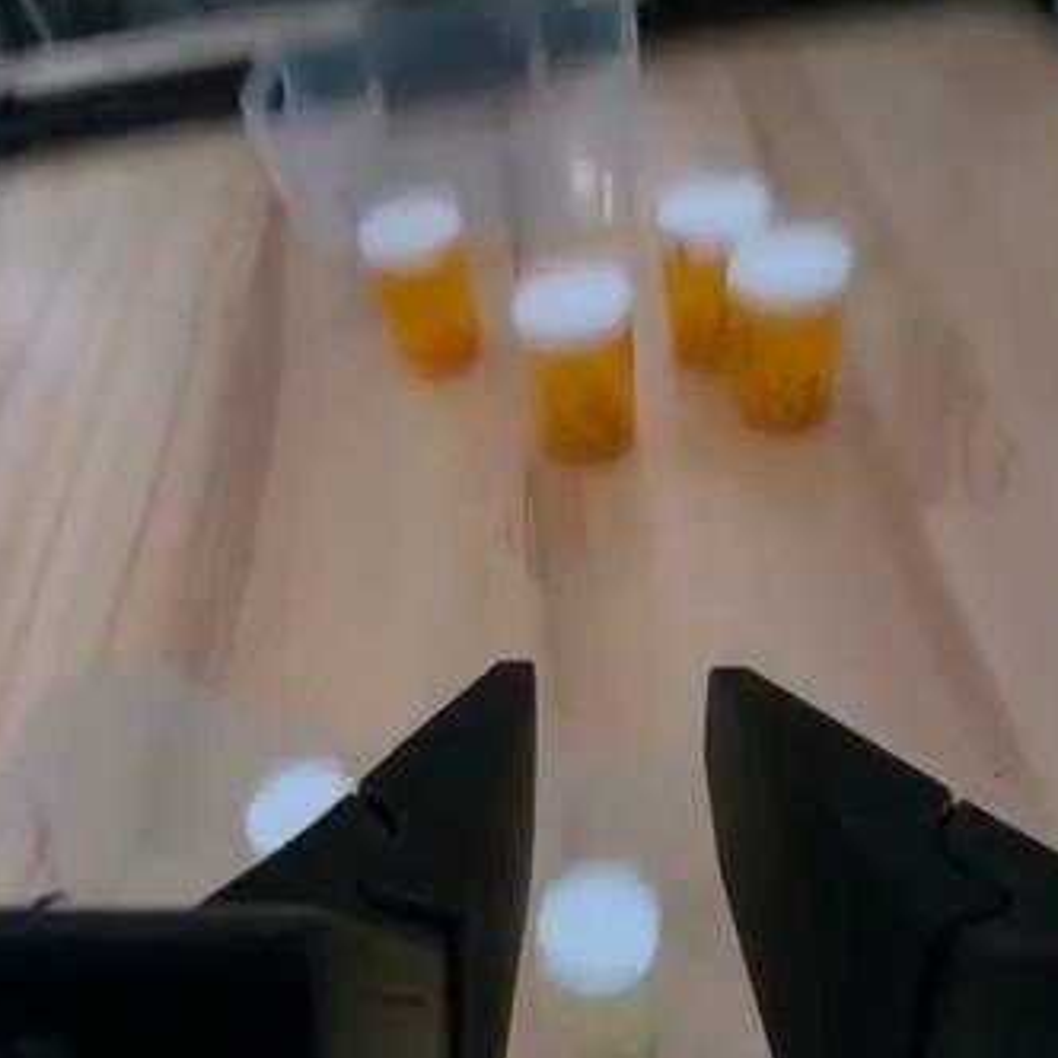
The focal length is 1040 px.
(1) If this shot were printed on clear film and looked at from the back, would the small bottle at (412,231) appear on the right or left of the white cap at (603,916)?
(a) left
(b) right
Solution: (b)
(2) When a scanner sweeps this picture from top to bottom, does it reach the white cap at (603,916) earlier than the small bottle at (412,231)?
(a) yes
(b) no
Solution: (b)
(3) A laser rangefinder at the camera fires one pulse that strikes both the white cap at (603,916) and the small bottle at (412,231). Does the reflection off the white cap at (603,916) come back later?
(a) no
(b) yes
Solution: (a)
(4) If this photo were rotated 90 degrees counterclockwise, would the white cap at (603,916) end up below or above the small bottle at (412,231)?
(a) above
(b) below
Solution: (a)
